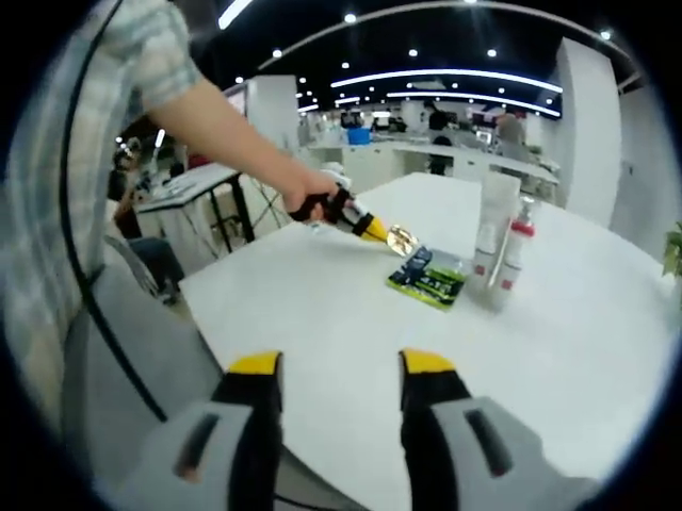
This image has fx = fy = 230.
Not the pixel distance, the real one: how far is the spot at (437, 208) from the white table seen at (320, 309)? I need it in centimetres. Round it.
50
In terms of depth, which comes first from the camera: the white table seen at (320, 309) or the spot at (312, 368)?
spot at (312, 368)
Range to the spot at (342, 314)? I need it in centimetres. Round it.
30
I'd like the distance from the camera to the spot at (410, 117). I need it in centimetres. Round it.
460
